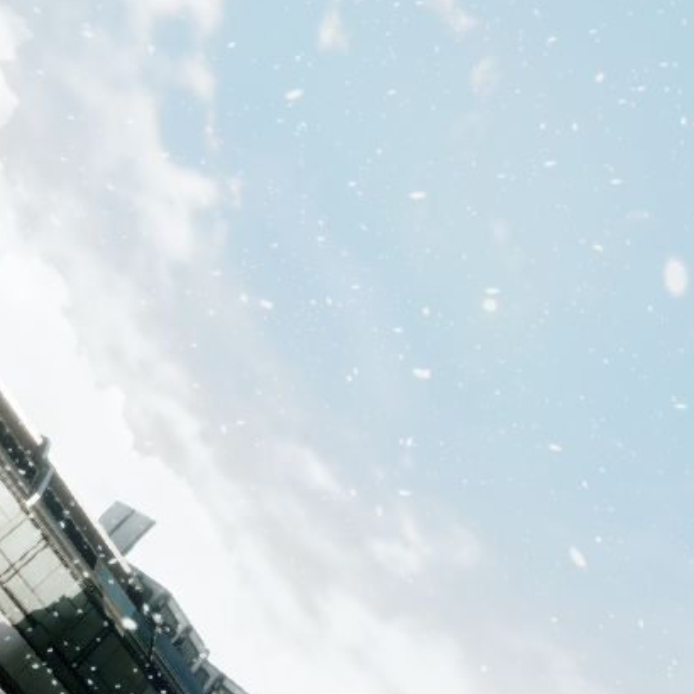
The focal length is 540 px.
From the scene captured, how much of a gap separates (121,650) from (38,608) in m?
3.28

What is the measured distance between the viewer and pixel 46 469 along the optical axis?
1540 cm

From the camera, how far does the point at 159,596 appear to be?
19.9 meters

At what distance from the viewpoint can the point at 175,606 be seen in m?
20.2

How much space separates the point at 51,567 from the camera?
14665 millimetres

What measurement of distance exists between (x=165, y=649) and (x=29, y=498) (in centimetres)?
709

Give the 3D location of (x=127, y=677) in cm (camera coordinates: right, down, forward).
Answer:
(-688, 1003, 1677)

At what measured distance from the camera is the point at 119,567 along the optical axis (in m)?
19.2

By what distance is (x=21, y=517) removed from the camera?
45.6ft

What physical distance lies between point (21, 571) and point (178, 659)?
6.91m

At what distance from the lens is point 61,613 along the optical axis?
14997 millimetres

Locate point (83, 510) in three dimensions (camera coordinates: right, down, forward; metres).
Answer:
(-9.33, 5.63, 18.38)

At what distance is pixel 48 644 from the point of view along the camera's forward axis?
14.8 metres

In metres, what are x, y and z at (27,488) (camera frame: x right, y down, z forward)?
(-9.07, 3.93, 14.54)

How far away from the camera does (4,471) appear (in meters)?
13.8
